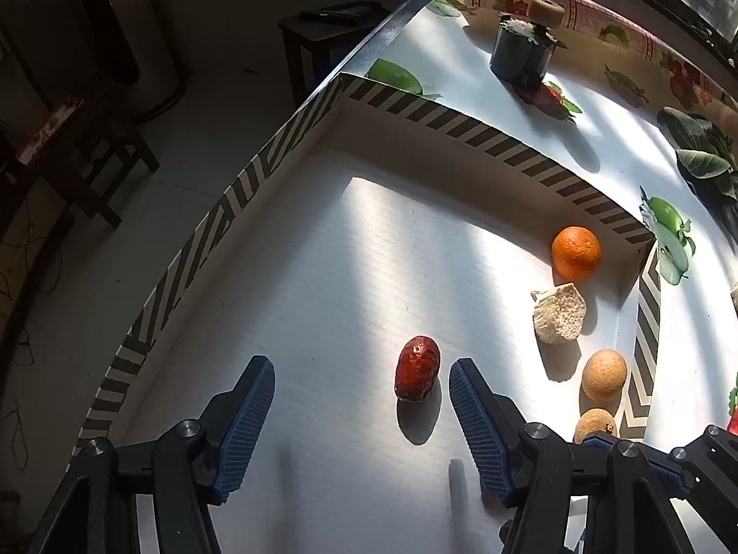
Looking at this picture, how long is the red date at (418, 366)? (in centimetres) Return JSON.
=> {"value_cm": 3}
